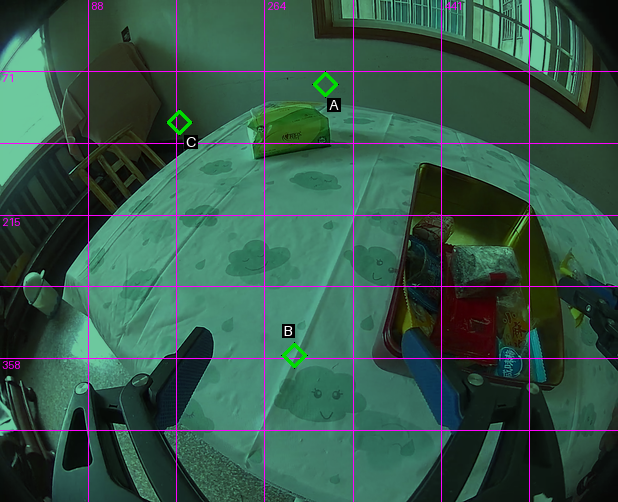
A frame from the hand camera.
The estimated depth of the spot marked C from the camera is 61.4 inches.
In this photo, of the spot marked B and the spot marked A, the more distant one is the spot marked A.
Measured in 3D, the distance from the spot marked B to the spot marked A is 52.1 inches.
